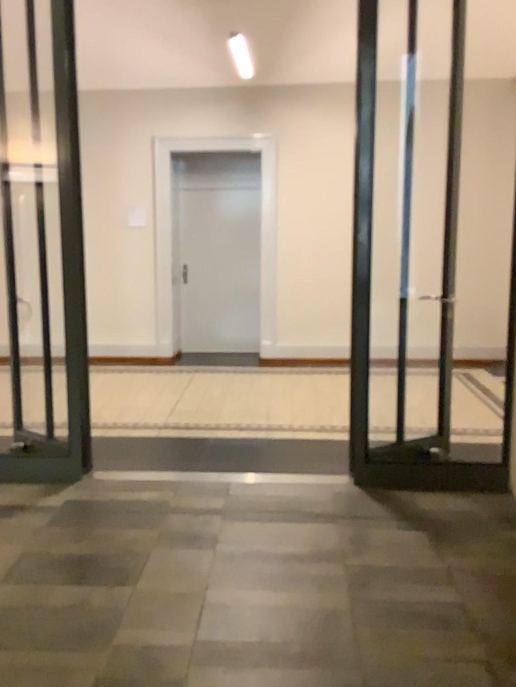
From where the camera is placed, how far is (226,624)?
298 centimetres

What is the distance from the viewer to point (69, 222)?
14.7 feet

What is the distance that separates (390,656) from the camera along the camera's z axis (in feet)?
9.11

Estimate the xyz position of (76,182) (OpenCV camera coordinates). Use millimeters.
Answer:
(-1058, -939, 4422)

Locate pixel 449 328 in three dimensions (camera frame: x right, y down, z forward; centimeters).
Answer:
(120, -10, 488)

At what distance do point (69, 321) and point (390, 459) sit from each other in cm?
211

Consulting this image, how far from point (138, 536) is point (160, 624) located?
87 centimetres

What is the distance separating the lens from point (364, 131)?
14.3 ft

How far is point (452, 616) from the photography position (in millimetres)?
3064

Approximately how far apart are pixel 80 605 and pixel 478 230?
10.9 ft

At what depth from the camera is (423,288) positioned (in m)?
4.89

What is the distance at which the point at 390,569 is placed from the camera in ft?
11.4

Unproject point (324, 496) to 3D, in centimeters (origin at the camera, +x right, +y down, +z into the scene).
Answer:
(38, 86, 437)

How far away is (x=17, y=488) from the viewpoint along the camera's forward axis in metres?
4.43

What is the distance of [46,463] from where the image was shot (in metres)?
4.73
